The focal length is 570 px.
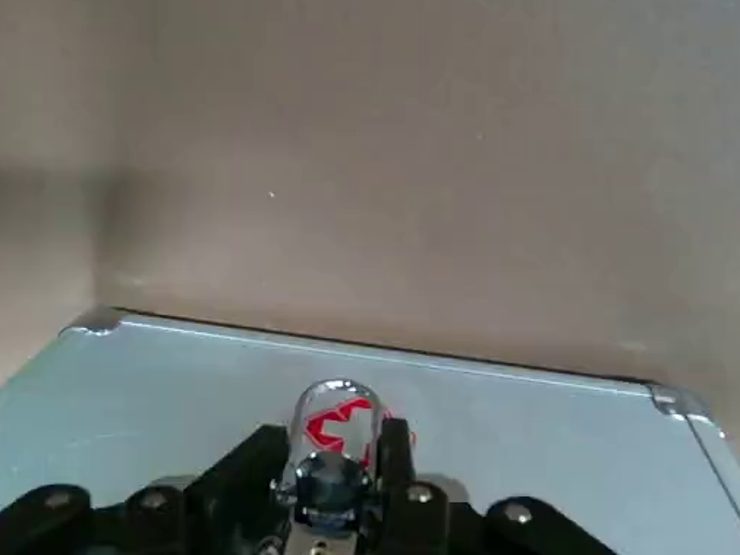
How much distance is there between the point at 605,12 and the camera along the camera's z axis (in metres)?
0.168

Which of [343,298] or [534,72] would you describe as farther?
[343,298]

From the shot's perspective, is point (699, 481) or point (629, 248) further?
point (629, 248)

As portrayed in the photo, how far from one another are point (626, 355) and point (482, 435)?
74mm

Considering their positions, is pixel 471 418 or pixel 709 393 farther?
pixel 709 393

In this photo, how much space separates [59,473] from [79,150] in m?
0.120

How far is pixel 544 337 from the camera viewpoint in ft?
0.718

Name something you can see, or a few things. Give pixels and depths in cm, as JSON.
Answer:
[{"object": "small metal fitting", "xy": [328, 483], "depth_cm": 13.3}]

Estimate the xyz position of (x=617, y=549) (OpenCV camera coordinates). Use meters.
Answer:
(0.063, 0.070, 0.147)

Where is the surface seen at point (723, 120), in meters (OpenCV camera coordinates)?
(0.110, -0.049, 0.177)

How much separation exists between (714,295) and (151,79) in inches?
8.37

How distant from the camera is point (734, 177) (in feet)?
0.604

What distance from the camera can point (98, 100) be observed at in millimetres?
201

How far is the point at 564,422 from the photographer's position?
0.630ft

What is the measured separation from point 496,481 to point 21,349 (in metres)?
0.219

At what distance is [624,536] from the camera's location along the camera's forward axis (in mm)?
151

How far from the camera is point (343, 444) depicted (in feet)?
0.546

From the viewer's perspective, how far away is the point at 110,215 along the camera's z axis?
221mm
